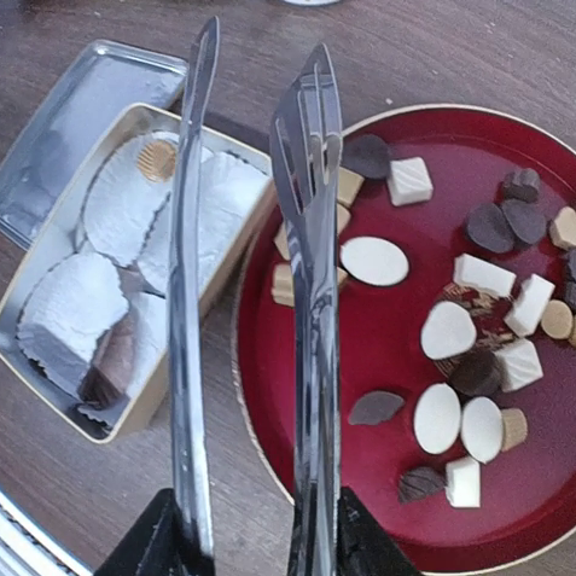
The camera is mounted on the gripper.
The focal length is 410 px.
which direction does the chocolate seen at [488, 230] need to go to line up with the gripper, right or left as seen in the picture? left
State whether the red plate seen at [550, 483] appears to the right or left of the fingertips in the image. right
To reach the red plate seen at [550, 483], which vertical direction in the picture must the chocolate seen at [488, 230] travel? down
